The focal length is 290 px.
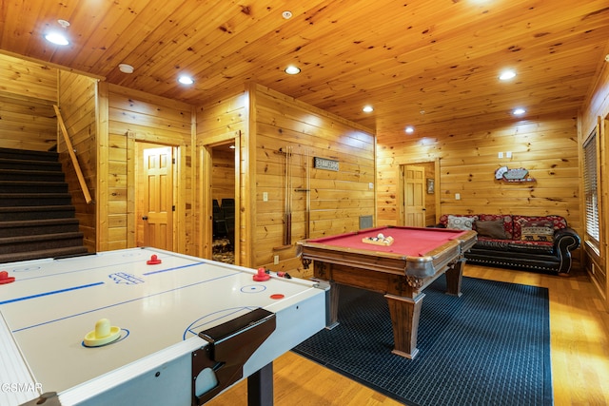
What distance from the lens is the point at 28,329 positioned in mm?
856

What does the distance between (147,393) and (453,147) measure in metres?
6.64

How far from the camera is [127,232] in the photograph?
3.63m

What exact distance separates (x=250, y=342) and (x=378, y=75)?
3332 mm

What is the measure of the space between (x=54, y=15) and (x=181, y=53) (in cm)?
94

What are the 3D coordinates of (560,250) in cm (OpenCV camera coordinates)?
(363, 67, 414)

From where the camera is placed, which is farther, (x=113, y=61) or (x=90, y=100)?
(x=90, y=100)

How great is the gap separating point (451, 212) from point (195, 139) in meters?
5.10

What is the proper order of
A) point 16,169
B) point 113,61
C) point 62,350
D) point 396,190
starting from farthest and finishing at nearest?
point 396,190 → point 16,169 → point 113,61 → point 62,350

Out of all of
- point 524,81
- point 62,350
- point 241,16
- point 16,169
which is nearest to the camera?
point 62,350

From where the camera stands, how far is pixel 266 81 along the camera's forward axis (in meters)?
3.50

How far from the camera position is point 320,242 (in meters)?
2.63

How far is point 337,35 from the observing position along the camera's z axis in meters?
2.55

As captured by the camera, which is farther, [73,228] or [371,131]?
[371,131]

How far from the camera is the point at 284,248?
3889mm

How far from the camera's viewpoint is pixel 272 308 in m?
0.97

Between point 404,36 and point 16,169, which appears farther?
point 16,169

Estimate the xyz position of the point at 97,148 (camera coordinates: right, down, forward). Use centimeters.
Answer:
(-244, -64, 344)

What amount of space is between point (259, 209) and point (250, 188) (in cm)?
29

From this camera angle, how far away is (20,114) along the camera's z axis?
202 inches

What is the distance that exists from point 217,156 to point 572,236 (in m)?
6.47

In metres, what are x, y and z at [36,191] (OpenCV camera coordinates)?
(-3.78, -0.16, 4.13)

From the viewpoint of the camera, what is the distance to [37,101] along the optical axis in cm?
529
